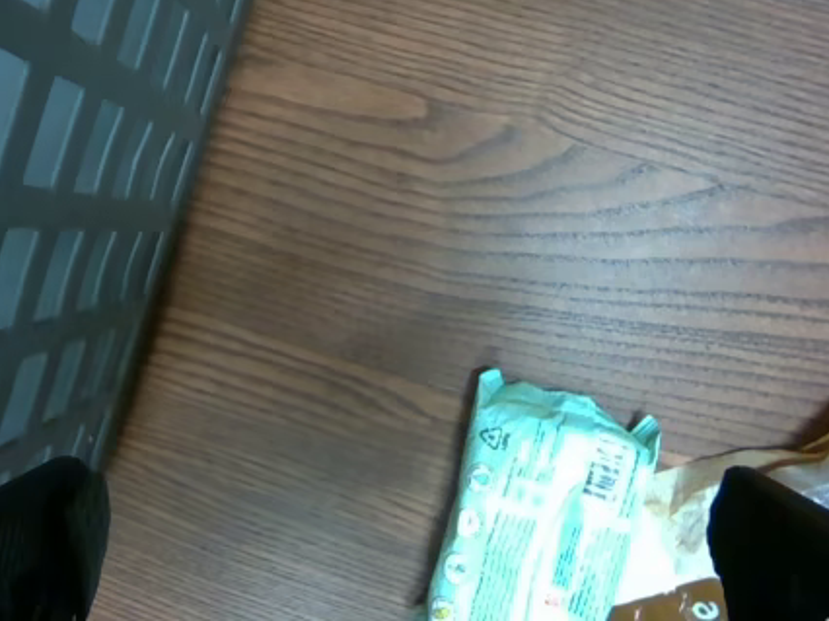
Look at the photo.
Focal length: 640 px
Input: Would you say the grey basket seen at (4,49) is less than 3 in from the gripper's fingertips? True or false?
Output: false
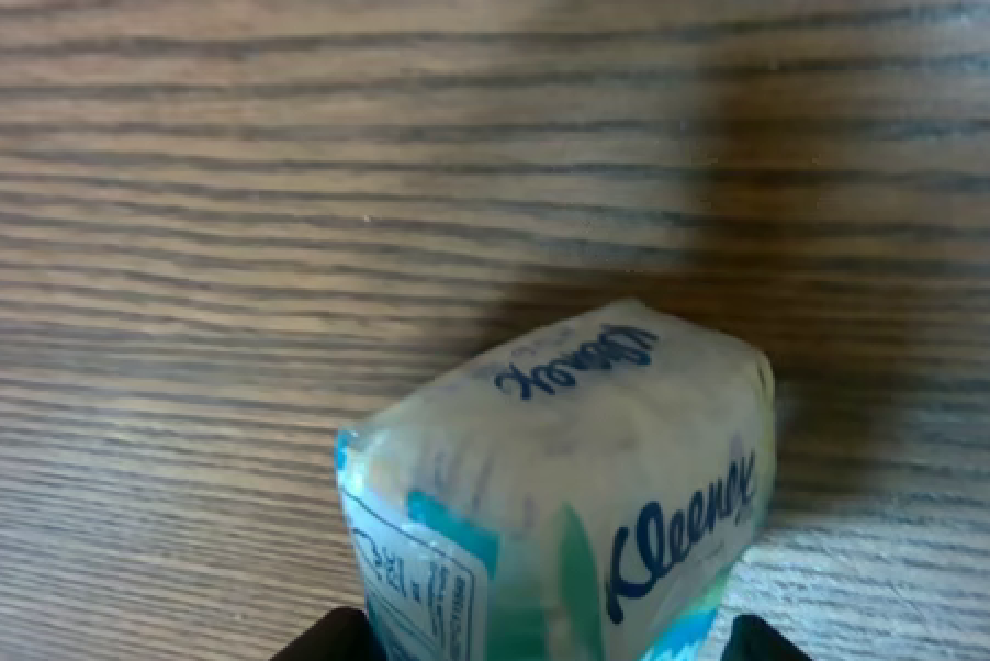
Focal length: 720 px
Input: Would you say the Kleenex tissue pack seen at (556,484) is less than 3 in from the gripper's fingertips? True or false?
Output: true
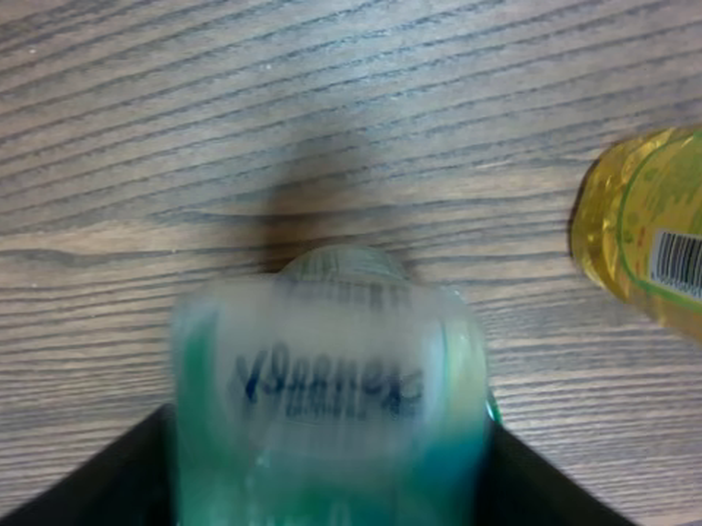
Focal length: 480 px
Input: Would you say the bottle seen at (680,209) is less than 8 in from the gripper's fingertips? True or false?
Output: true
